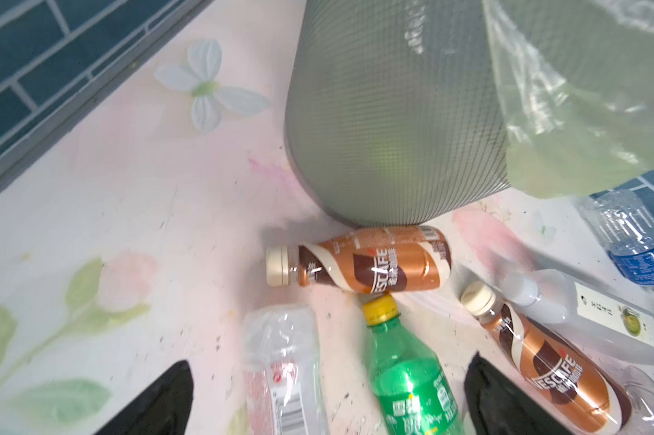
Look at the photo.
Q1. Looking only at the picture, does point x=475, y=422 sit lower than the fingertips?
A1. Yes.

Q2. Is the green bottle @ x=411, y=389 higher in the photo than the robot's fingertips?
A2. No.

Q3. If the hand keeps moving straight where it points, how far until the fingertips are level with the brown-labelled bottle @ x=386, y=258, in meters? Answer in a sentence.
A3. The along-axis distance from the fingertips to the brown-labelled bottle @ x=386, y=258 works out to 0.134 m.

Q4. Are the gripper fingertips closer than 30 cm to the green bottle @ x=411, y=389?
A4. yes

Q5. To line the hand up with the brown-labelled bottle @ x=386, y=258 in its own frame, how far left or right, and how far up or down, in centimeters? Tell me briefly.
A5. You'd move 5.3 cm to the right and 5.4 cm down.

